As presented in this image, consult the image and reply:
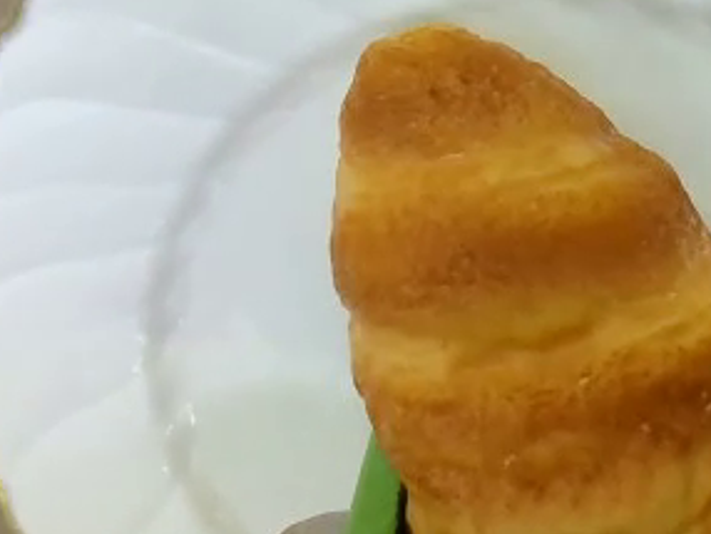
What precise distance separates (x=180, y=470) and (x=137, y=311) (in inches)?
1.35

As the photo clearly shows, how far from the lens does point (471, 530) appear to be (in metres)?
0.115

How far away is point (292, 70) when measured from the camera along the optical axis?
0.440 ft

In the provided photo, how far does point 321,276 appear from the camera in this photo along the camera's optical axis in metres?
0.150

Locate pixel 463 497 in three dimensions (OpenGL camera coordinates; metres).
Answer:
(0.013, -0.030, -0.115)

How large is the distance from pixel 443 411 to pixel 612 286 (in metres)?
0.027

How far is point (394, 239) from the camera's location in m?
0.115

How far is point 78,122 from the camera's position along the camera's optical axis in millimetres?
141

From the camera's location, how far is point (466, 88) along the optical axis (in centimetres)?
11.3

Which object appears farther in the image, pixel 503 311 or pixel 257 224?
pixel 257 224

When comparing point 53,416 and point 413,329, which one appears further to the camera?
point 53,416

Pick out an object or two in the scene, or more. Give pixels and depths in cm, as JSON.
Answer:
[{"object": "golden-brown ridged croissant", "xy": [548, 321], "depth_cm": 11.0}]

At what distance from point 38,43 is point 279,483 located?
9.1 cm

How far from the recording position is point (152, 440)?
0.168 m

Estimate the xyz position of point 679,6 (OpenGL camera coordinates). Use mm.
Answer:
(46, 37, -119)

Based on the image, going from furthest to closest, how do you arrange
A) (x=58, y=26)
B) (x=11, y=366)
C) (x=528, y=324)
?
(x=11, y=366), (x=58, y=26), (x=528, y=324)

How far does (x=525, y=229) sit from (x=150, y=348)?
7.9cm

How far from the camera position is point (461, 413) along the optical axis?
0.113 m
